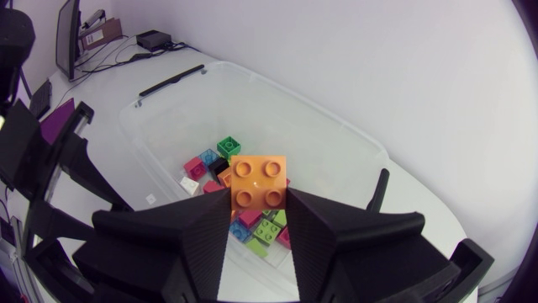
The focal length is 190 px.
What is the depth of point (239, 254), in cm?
10.8
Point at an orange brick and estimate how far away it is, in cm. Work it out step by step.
Location: (258, 180)
Endpoints: (231, 183), (286, 183)
Span in the image = 286 - 231 = 55 px
Actual span ≈ 3.0 cm
Distance = focal length * actual span / span in the image = 190 * 3.0 / 55 = 10.4 cm
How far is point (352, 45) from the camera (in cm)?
37.3
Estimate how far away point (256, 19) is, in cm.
49.3
